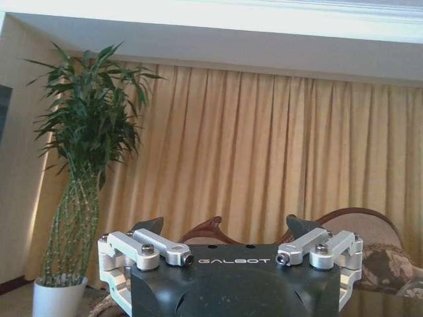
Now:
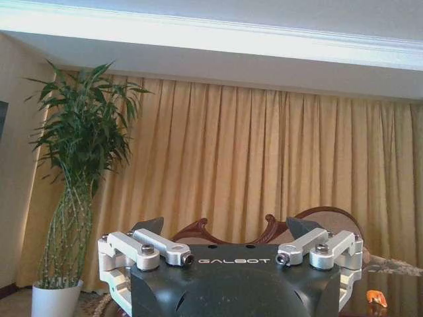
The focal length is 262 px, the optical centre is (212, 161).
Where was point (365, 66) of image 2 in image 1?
[411, 44]
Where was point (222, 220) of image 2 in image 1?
[238, 218]
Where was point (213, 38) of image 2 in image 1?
[231, 15]
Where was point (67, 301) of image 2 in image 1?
[70, 300]
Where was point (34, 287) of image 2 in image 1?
[36, 284]
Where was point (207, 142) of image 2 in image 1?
[224, 134]
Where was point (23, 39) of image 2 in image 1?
[30, 22]
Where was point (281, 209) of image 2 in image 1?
[305, 209]
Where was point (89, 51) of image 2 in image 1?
[98, 33]
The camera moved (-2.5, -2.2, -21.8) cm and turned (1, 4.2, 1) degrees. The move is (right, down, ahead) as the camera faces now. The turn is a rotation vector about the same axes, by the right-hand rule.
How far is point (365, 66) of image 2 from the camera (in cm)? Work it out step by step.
In image 1: (411, 44)
Lens distortion: small
Corrected for the turn = (411, 44) rotated by (-1, -4.2, -1) degrees = (379, 52)
Shift in x = 379 - 365 = 14 px
Pixels from centre = 379 - 212 = 167 px
Depth = (focal length * move right - pixels from centre * move ahead) / shift = (262 * (-2.5) - 167 * (-21.8)) / 14 = (-655 - (-3640.6)) / 14 = 2985.6 / 14 = 213.3 cm
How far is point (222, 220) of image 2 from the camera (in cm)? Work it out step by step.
In image 1: (238, 218)
Lens distortion: small
Corrected for the turn = (238, 218) rotated by (-1, -4.2, -1) degrees = (220, 222)
Shift in x = 220 - 222 = -2 px, too small to triangulate
Depth ≈ 267.7 cm
